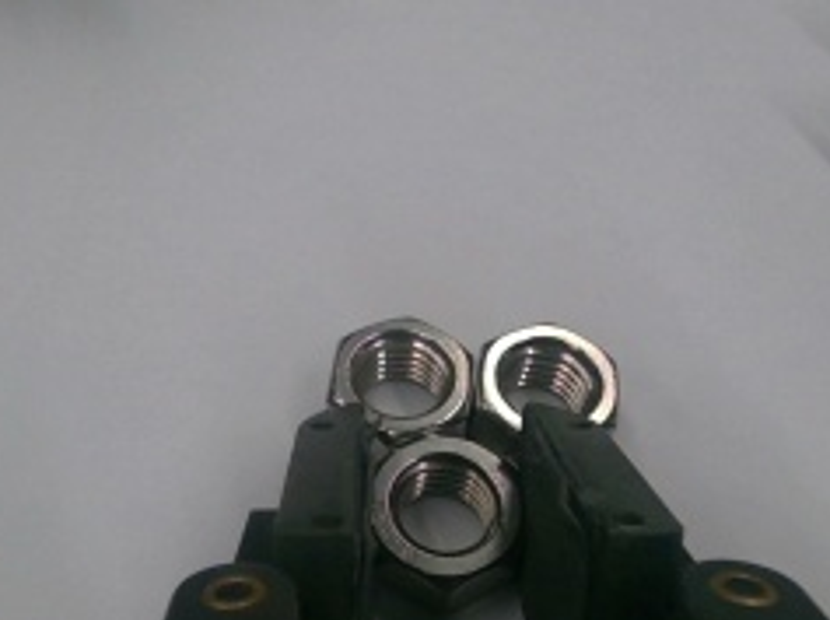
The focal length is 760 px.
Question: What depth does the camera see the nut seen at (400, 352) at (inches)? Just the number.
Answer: 4.1

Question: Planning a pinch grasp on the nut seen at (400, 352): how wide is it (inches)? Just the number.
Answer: 0.7

